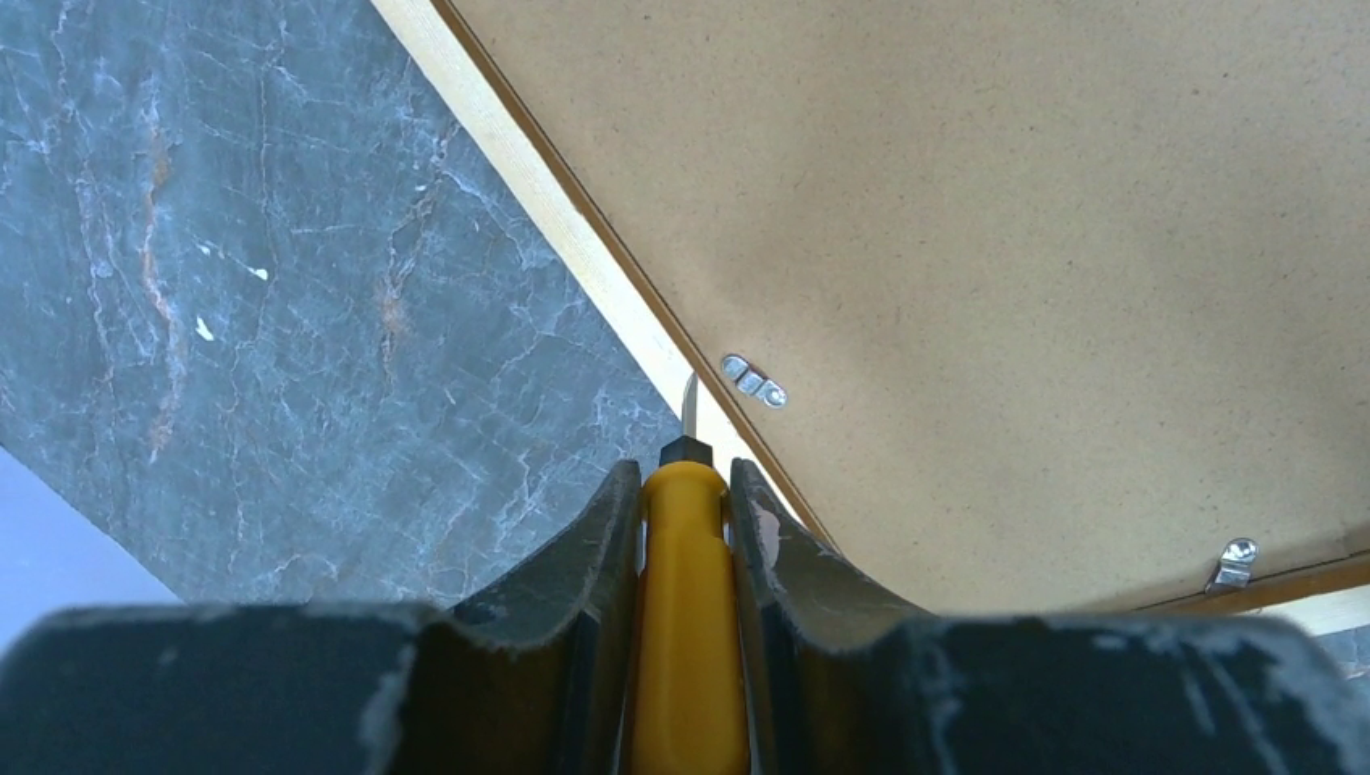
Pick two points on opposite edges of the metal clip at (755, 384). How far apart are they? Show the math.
Physical span: about 2.4 cm
Endpoints: (722, 359), (783, 405)
Span in the image = sqrt((783 - 722)^2 + (405 - 359)^2) = 76 px
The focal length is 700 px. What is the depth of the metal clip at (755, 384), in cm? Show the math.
Depth = focal length * physical span / span in the image = 700 * 2.4 / 76 = 22.1 cm
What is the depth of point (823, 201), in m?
0.19
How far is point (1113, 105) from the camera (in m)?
0.16
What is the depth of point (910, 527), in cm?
22.5
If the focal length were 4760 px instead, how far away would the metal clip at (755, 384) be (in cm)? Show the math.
Depth = focal length * physical span / span in the image = 4760 * 2.4 / 76 = 150.3 cm
